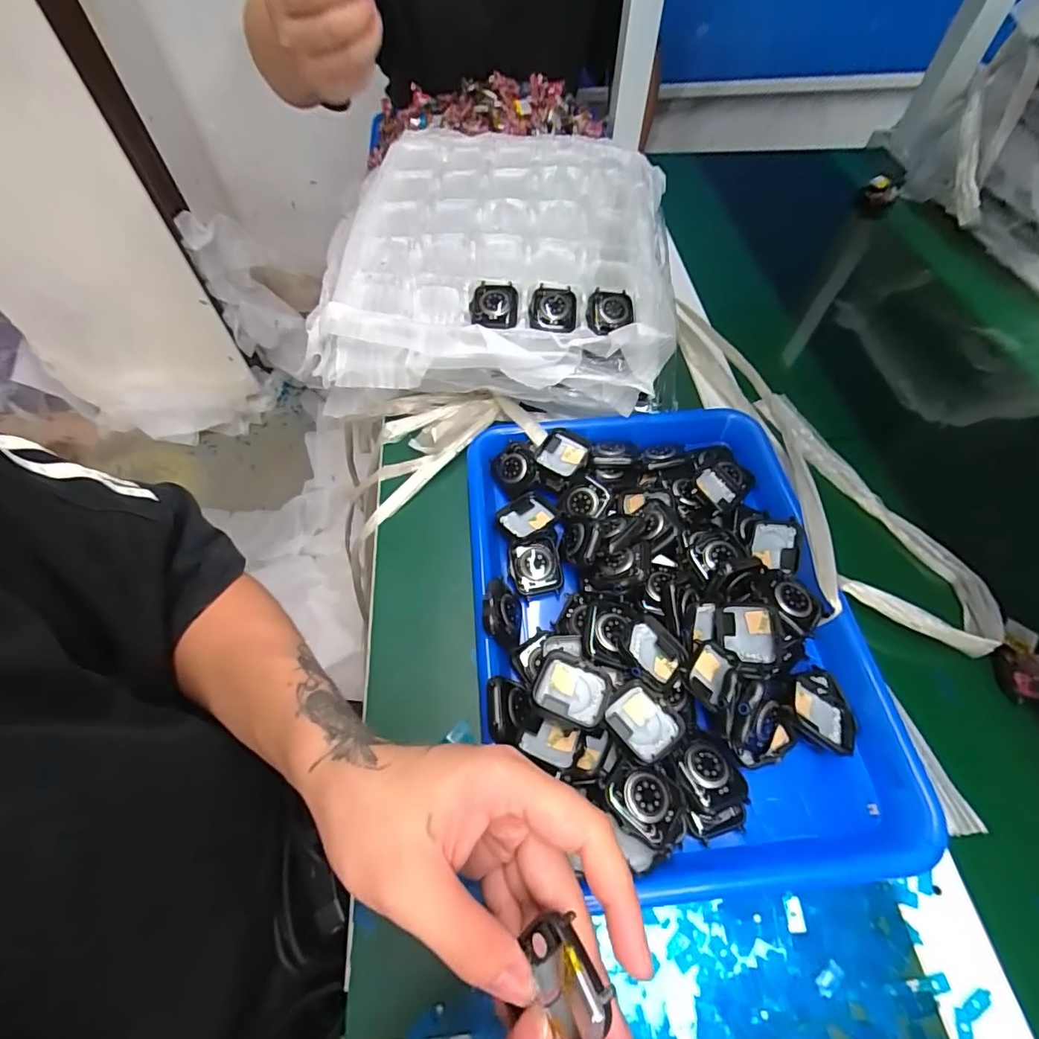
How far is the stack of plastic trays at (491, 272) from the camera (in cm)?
48.5
